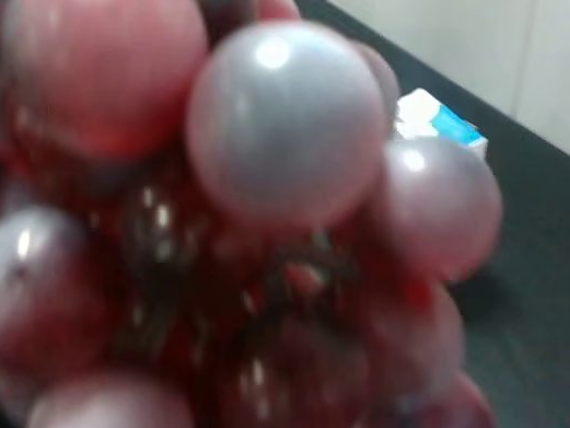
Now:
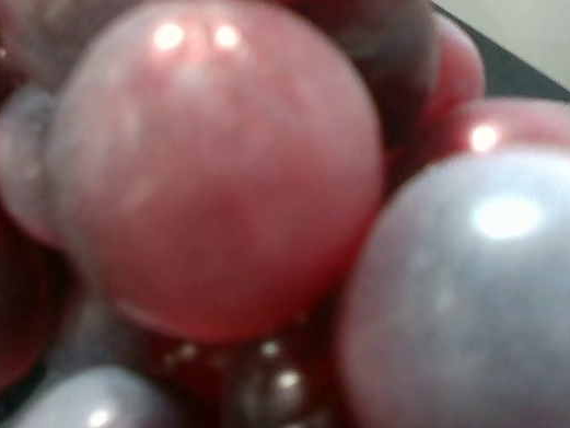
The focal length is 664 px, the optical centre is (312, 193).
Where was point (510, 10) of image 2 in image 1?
out of view
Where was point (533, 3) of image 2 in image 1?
out of view
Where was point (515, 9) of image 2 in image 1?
out of view
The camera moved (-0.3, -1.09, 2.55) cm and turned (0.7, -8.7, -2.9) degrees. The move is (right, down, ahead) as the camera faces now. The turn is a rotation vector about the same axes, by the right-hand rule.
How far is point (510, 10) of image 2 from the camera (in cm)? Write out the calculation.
Same point in image 1: out of view, so can't triangulate
Depth by eye ≈ 57.8 cm
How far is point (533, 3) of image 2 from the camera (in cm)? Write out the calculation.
Same point in image 1: out of view, so can't triangulate
Depth by eye ≈ 55.0 cm
